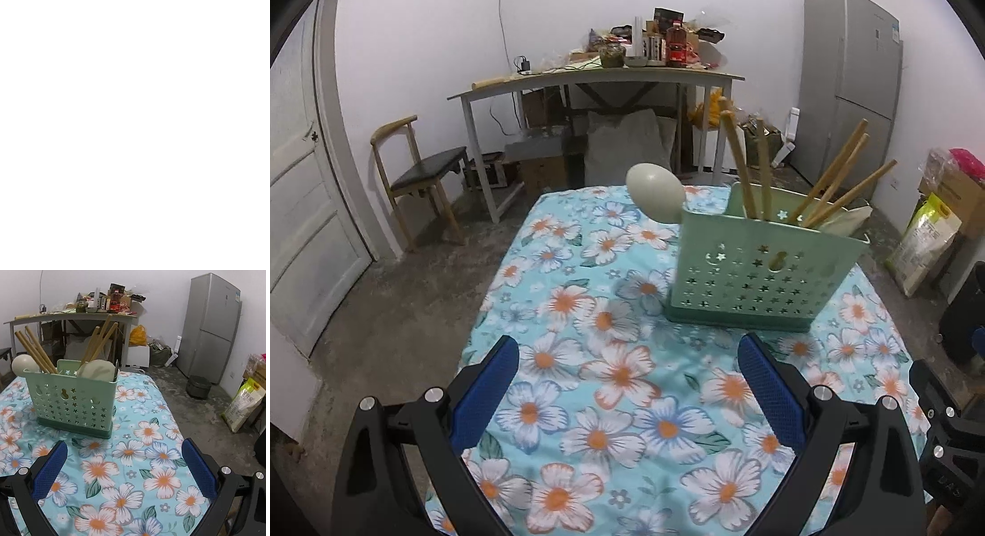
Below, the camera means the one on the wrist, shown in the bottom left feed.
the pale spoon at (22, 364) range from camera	8.4 inches
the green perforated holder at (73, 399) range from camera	9.5 inches
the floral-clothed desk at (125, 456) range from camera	10.3 inches
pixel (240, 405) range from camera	42.0 inches
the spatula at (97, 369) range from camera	7.9 inches
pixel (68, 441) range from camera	10.4 inches
